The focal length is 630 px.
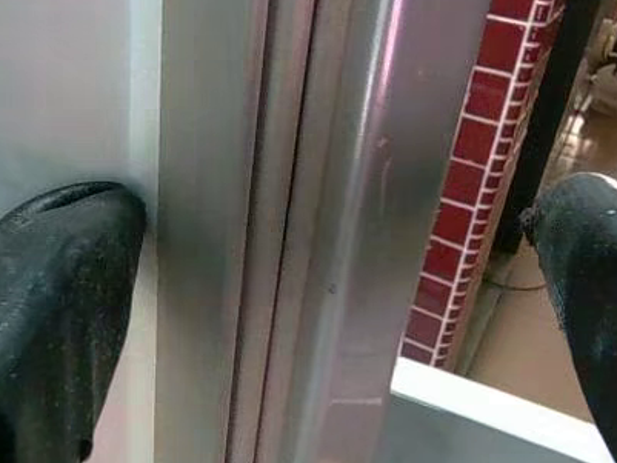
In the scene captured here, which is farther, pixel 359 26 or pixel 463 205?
pixel 463 205

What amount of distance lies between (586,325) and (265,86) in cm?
5.5

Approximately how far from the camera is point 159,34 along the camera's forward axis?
0.088 metres

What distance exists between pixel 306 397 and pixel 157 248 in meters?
0.036

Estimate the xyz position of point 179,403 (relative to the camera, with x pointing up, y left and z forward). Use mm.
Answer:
(-32, 25, 119)

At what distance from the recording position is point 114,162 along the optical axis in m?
0.094

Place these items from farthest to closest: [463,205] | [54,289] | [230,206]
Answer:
[463,205] > [230,206] > [54,289]

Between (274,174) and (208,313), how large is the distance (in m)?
0.028

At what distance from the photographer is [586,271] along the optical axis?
0.085 m

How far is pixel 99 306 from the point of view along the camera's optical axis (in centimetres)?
7.6

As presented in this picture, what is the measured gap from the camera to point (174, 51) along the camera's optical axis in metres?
0.087

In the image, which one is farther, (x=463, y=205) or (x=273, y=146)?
(x=463, y=205)

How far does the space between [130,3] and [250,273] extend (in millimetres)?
44

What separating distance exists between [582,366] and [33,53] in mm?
88

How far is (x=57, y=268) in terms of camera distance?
2.69 inches

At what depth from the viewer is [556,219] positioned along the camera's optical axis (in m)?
0.093

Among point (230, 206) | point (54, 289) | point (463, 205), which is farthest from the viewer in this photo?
point (463, 205)

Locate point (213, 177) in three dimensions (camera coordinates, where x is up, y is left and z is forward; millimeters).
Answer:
(8, 14, 91)

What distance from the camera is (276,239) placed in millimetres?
94

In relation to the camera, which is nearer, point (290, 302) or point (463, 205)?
point (290, 302)

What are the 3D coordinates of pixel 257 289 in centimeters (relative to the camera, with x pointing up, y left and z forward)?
(-0.9, 0.8, 9.9)

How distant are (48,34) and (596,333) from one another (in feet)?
0.278

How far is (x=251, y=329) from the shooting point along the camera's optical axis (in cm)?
10.3
